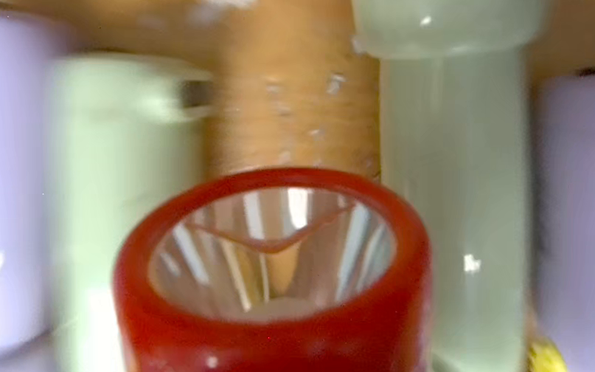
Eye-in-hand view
| the surface at (99, 14) rearward offset from the surface at (522, 238) | 26 mm. |
| the surface at (34, 181) depth (from camera) | 126 mm. |
| the surface at (282, 97) depth estimate | 152 mm. |
| Euclidean the surface at (34, 181)–the surface at (402, 20) | 98 mm. |
| camera range to the surface at (402, 20) | 106 mm. |
| estimated depth of the surface at (161, 170) | 128 mm. |
| the surface at (304, 159) camera distance | 156 mm. |
